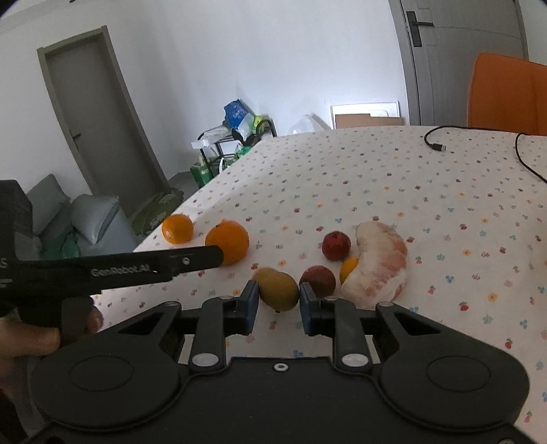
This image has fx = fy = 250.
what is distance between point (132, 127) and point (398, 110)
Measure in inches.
93.8 inches.

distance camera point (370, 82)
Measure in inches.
53.3 inches.

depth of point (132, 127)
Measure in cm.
212.6 centimeters.

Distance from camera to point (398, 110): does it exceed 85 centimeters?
Yes.

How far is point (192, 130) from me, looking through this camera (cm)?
221.7 centimeters.

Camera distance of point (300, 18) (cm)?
124.1 centimeters.

